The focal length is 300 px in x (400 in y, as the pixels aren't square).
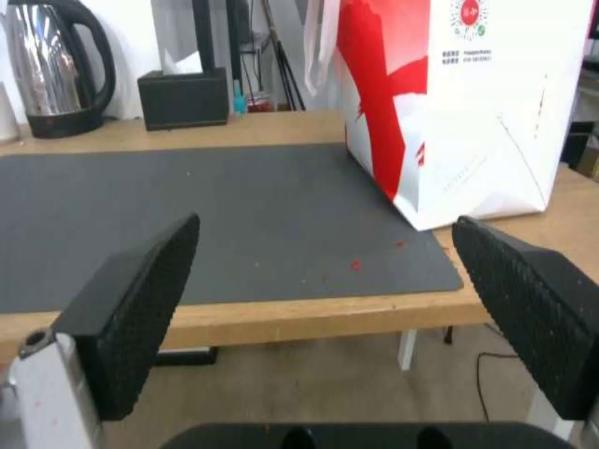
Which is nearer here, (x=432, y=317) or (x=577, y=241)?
(x=432, y=317)

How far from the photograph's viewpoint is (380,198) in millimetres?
459

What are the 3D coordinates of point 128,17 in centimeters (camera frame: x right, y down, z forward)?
(-44.7, -40.1, 77.7)

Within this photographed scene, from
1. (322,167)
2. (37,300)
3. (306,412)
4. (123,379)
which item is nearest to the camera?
(123,379)

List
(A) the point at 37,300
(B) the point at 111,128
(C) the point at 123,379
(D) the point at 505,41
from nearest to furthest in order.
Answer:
(C) the point at 123,379
(A) the point at 37,300
(D) the point at 505,41
(B) the point at 111,128

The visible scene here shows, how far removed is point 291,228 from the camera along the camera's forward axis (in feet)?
1.319

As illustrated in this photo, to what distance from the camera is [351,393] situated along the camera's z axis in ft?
3.850

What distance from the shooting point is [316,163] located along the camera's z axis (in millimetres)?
571

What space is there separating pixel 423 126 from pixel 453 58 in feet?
0.204

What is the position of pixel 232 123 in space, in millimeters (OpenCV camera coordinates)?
(-181, -198, 794)

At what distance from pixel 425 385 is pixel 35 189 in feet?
4.208

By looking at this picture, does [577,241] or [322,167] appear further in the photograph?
[322,167]

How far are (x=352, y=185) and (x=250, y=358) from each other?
0.963 m

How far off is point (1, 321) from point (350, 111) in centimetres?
43.4

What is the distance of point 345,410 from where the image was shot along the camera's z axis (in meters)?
1.123

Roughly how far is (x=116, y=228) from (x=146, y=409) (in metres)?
0.944

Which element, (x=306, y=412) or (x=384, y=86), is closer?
(x=384, y=86)

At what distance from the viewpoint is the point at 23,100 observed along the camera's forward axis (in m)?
0.706

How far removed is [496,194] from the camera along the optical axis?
38.5 cm

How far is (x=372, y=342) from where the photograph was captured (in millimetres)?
1344

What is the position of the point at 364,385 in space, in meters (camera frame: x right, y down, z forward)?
(0.248, 0.480, 1.197)

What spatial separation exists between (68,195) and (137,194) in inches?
4.32

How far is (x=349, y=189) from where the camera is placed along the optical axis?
485 mm
